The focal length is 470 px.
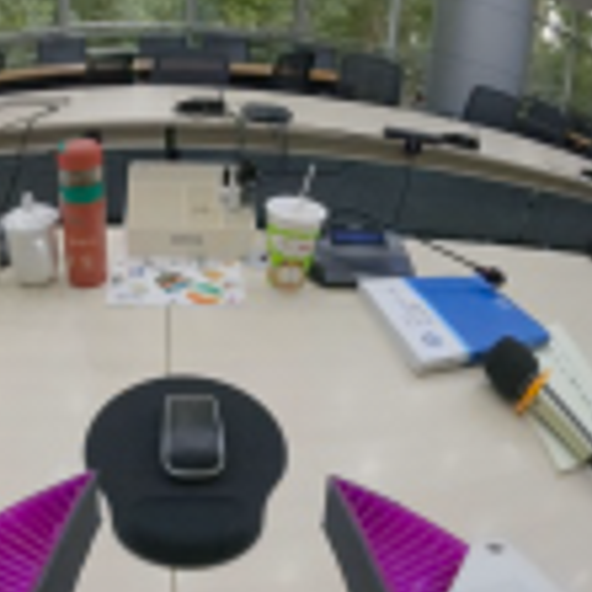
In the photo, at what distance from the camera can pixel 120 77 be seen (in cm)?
253.7

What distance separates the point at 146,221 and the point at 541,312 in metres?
0.775

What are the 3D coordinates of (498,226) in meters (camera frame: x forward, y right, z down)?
(2.791, 1.324, -0.443)

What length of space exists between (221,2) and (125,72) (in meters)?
2.636

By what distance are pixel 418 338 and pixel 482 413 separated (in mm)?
142

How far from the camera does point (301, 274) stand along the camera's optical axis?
0.724 metres

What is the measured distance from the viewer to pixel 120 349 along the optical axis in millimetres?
568

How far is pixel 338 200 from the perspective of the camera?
2.282m

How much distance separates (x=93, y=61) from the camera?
2328 mm

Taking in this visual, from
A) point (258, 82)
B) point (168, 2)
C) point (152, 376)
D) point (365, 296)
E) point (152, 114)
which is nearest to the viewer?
point (152, 376)

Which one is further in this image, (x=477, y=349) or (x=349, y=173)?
(x=349, y=173)

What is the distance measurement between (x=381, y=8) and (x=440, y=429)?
5.720m

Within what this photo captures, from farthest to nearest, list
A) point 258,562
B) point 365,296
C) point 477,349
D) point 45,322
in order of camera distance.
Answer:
point 365,296, point 477,349, point 45,322, point 258,562

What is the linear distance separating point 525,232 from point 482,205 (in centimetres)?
41.8

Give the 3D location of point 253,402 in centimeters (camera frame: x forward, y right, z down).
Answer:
(52.8, -4.7, 12.3)

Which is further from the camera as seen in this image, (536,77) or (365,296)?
(536,77)

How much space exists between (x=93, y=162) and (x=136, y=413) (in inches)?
13.70

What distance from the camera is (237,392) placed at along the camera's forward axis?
53.8 cm

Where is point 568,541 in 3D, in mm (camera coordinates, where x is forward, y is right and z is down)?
(413, 335, 275)

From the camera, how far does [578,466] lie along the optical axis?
51.2 centimetres

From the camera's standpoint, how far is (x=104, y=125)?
160.0 centimetres

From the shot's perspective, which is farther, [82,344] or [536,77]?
[536,77]

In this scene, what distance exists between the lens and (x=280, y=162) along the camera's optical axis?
204.0 cm
